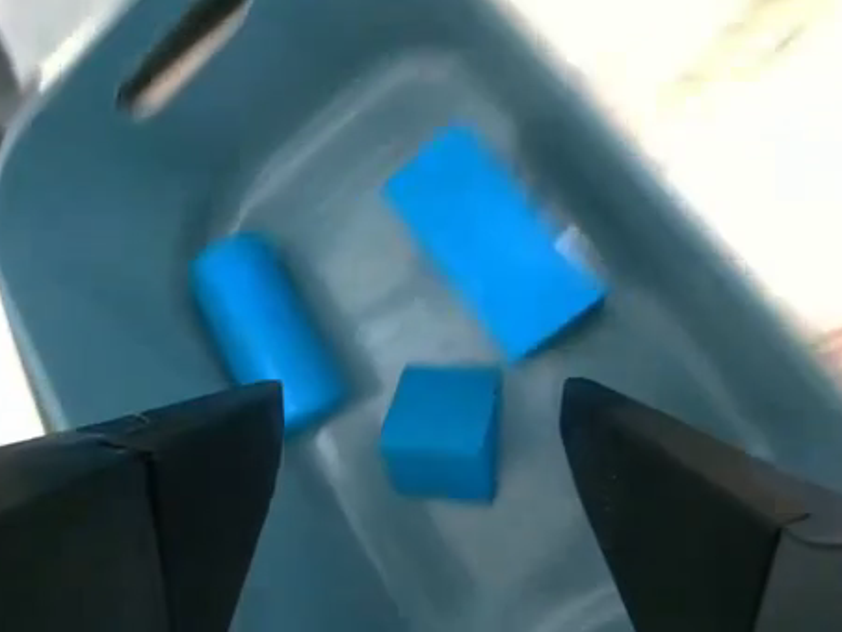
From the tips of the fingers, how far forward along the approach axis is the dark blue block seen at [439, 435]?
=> 5.9cm.
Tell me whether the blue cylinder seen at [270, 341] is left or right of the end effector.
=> Left.
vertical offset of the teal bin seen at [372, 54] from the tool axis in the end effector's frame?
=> Up 6.5cm.
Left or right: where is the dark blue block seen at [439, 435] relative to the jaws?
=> Right.
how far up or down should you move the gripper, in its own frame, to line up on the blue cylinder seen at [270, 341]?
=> Down 2.3cm.
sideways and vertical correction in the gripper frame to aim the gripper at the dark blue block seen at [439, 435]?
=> Right 1.2cm, down 4.3cm.
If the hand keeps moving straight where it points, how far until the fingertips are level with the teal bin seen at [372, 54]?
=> 11.4cm.
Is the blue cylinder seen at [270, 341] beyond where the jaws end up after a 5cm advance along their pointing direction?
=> Yes.
